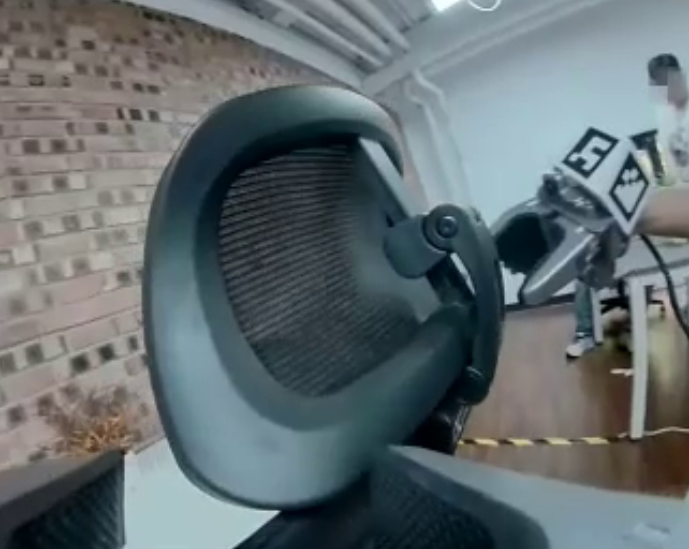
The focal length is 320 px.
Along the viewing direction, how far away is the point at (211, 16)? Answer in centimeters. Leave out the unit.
127.1
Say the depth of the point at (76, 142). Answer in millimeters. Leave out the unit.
672
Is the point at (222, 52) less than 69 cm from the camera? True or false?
False.
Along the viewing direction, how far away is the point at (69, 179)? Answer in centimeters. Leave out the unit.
64.4
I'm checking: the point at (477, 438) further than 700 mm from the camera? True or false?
True.
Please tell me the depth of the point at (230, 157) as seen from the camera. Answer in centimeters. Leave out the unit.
14.8
